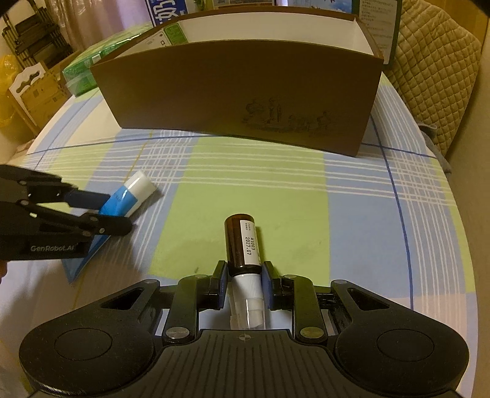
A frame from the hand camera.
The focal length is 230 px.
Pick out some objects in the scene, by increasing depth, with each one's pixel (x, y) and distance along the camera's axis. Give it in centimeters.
- brown cardboard box: [309, 78], 16.8 cm
- green plastic package: [79, 79], 40.9 cm

